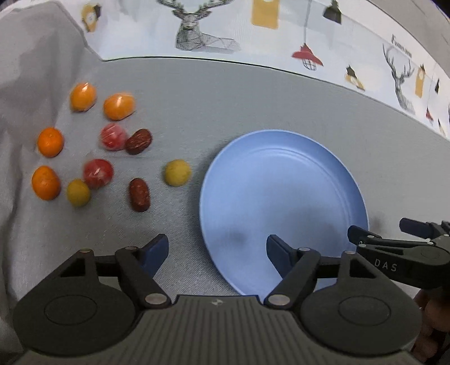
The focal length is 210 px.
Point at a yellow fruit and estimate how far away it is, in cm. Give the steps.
Pixel: (177, 174)
Endpoints: (164, 173), (191, 173)
Size in the image = 191 - 164 = 27 px
True size ≈ 2.7 cm
Distance from the camera = focal length · true size / size in the image = 210 · 2.7 / 27 = 21.0 cm
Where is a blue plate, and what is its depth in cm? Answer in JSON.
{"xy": [278, 183], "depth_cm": 22.9}
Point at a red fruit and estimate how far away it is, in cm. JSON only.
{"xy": [97, 171], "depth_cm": 18.3}
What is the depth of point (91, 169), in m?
0.180
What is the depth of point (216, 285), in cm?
17.9
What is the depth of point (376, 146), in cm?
30.3
